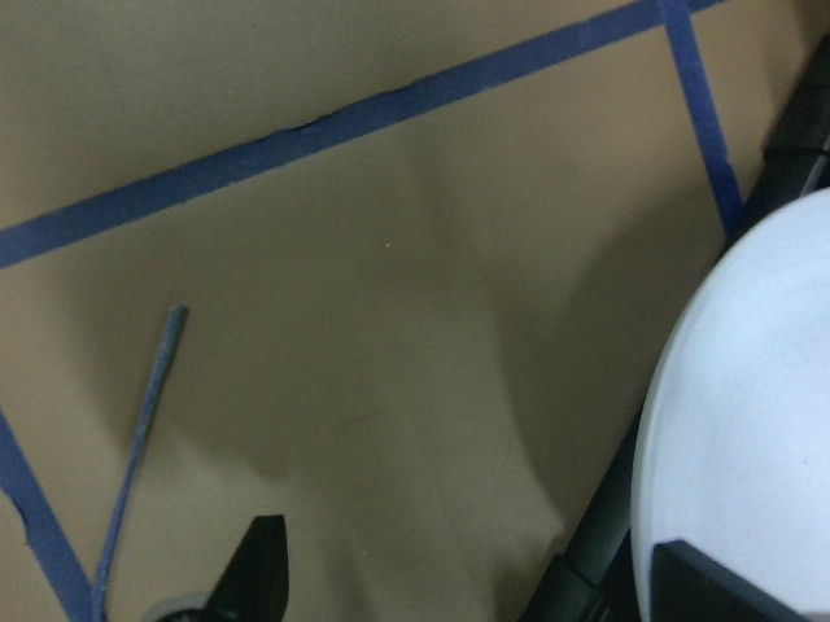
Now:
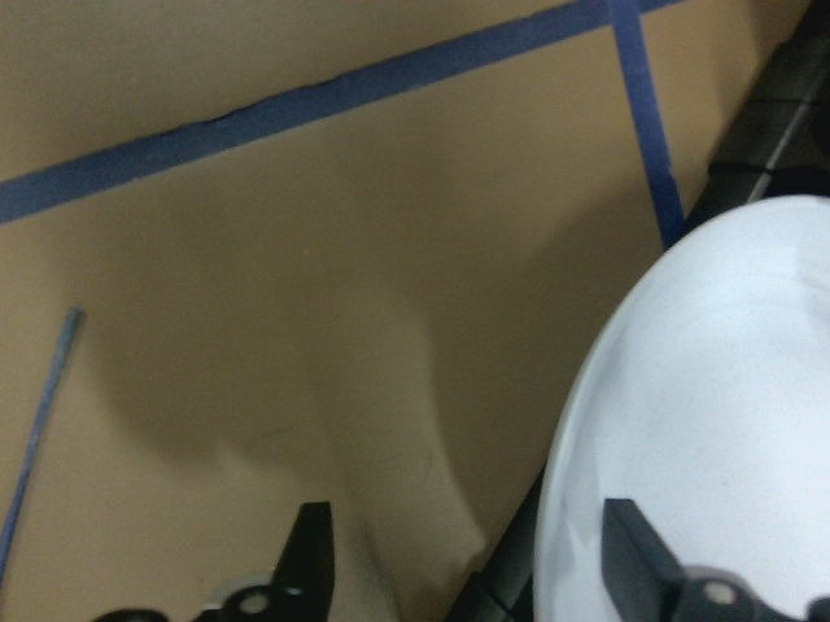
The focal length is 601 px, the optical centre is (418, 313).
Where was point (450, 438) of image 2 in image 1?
[527, 423]
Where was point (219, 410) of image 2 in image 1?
[310, 398]
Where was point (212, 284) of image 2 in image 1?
[301, 279]
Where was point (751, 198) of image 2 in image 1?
[809, 180]
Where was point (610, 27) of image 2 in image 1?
[662, 27]
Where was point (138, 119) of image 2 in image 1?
[233, 129]
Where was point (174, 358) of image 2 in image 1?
[268, 350]
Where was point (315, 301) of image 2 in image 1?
[396, 293]
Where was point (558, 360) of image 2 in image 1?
[628, 345]
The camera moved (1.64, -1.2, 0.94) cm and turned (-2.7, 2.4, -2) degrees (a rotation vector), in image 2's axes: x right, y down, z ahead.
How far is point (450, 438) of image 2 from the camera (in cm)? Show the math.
In image 1: (527, 423)
Lens distortion: small
Corrected for the turn = (527, 423) rotated by (2.7, -2.4, 2) degrees = (497, 397)
Disparity in x = 497 − 450 = 47 px
Pixels from centre = 497 − 418 = 79 px
Depth = (focal length × move right − pixels from centre × move ahead) ÷ disparity = (601 × 1.64 − 79 × 0.94) ÷ 47 = (985.64 − 74.26) ÷ 47 = 911.38 ÷ 47 = 19.4 cm
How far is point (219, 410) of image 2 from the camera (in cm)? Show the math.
In image 1: (310, 398)
Lens distortion: small
Corrected for the turn = (310, 398) rotated by (2.7, -2.4, 2) degrees = (282, 366)
Disparity in x = 282 − 219 = 63 px
Pixels from centre = 282 − 418 = -136 px
Depth = (focal length × move right − pixels from centre × move ahead) ÷ disparity = (601 × 1.64 − (-136) × 0.94) ÷ 63 = (985.64 − (-127.84)) ÷ 63 = 1113.48 ÷ 63 = 17.7 cm
